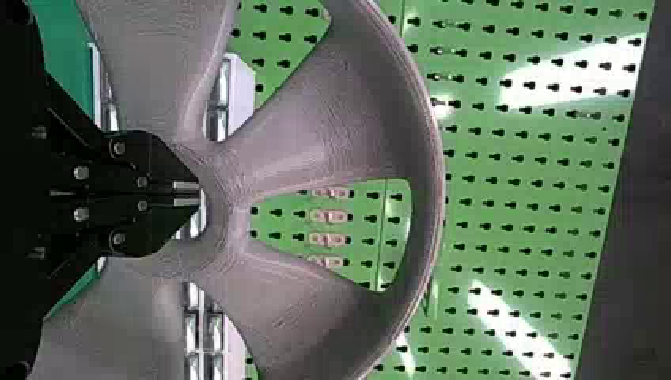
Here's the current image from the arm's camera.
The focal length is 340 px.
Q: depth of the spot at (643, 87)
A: 74.6 cm
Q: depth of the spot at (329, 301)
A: 18.5 cm
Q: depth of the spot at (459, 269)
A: 75.1 cm
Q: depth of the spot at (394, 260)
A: 73.7 cm
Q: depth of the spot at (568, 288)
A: 75.9 cm
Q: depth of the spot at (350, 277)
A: 74.0 cm
